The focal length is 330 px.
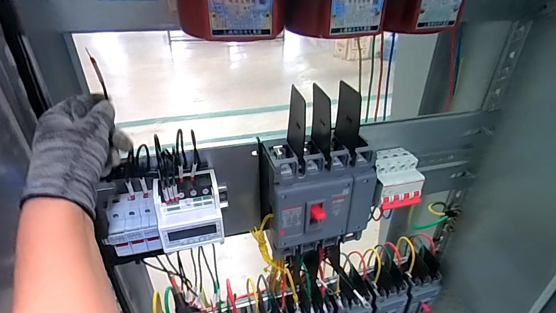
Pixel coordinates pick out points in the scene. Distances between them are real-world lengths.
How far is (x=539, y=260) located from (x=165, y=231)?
0.613m

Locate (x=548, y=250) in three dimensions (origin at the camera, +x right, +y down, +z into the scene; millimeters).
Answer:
(450, 156, 518)

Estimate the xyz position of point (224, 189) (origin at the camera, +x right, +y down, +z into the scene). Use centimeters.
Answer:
(-7.5, 4.8, 46.4)

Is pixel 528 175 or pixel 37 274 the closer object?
pixel 37 274

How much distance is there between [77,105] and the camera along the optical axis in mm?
343

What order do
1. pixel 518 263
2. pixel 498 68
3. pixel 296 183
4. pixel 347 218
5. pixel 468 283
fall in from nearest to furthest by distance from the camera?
pixel 296 183 → pixel 347 218 → pixel 498 68 → pixel 518 263 → pixel 468 283

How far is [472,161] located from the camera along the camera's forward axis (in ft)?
1.961

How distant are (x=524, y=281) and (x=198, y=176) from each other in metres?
0.616

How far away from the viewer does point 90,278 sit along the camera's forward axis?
257mm

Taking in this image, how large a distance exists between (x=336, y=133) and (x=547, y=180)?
343 mm

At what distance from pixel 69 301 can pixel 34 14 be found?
14.29 inches

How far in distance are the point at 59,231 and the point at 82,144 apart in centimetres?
7.5

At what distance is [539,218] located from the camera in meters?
0.514

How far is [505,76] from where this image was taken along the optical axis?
0.505 metres

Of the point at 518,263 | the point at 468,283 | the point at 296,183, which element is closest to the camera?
the point at 296,183

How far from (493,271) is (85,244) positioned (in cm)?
70.7

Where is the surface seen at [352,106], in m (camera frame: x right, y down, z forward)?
(0.092, -0.061, 0.403)

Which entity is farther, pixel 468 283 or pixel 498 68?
pixel 468 283

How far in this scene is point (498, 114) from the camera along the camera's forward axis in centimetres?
56.1

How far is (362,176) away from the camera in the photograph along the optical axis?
43.1cm

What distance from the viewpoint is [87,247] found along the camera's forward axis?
0.268m

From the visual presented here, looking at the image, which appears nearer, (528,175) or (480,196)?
(528,175)

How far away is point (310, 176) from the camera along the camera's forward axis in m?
0.413
